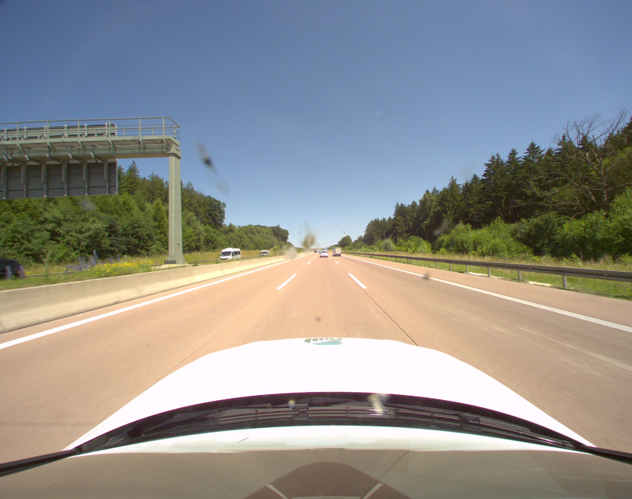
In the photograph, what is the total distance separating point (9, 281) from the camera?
17.8 feet

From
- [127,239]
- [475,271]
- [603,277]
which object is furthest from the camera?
[127,239]

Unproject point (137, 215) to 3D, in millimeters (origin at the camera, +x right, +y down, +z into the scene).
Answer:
(-33717, -5884, 43576)

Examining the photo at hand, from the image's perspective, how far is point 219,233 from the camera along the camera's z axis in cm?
7900

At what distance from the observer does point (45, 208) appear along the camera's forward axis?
109ft

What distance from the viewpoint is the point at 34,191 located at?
44.4 ft

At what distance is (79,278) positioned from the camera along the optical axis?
6.66m

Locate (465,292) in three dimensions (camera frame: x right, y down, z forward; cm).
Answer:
(492, 149, 801)

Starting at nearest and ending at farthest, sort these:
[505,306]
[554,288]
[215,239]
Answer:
[505,306] → [554,288] → [215,239]

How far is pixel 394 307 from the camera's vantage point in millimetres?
6079

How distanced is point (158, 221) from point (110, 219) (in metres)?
14.0

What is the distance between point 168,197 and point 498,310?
1445 cm

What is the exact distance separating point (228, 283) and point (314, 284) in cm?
443

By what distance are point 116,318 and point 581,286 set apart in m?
15.3

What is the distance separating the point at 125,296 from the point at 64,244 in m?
38.7

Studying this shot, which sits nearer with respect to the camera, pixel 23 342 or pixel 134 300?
pixel 23 342

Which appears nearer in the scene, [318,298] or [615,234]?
[318,298]

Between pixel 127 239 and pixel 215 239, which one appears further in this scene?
pixel 215 239

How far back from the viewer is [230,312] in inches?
234

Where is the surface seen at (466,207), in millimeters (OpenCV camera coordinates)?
(48241, -13297, 77976)

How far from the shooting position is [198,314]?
588cm

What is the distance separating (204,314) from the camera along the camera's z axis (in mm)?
5756

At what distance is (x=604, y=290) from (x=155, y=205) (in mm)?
65985
